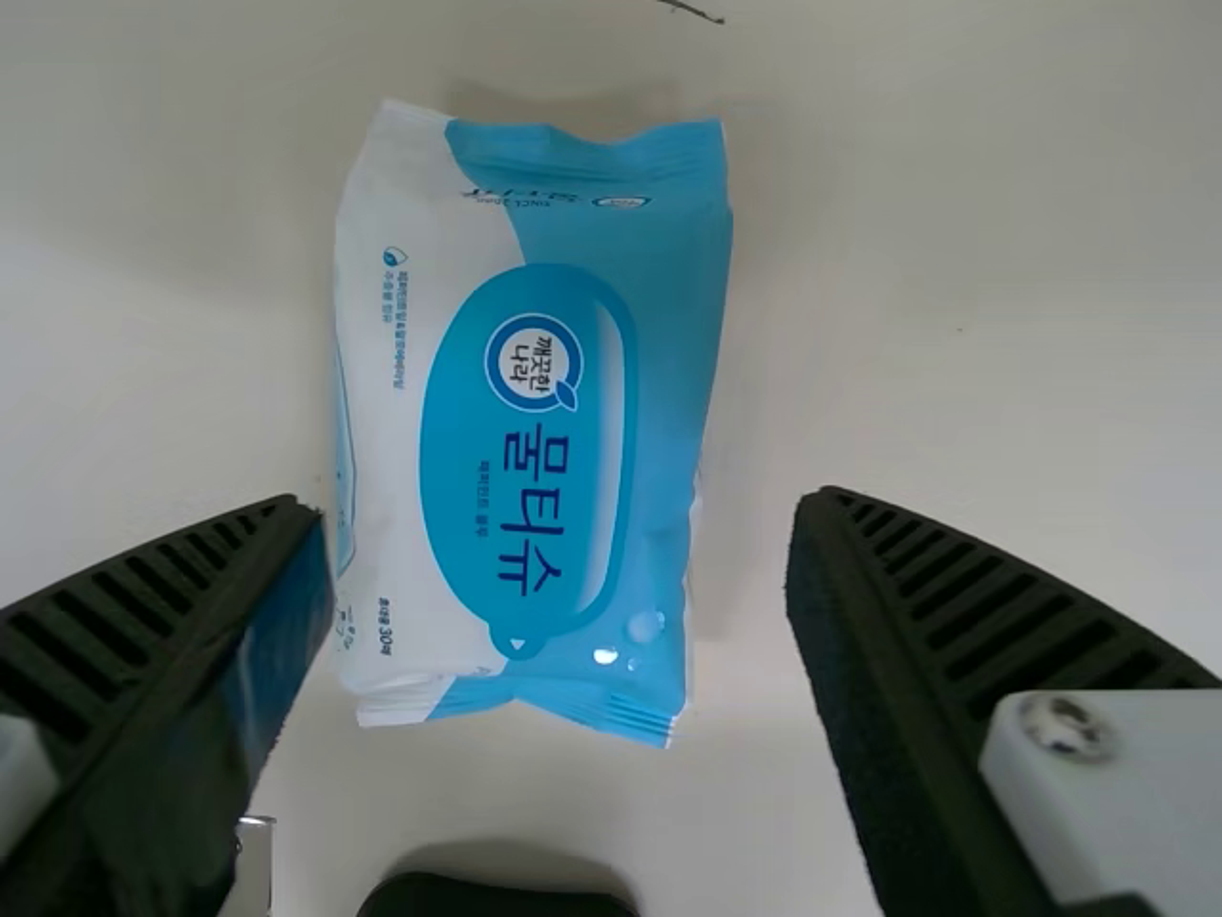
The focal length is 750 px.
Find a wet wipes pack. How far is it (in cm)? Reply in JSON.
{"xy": [531, 272], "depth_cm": 14.5}
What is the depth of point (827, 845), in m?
0.231
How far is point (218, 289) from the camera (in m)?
0.187
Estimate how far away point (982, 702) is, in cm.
7.5
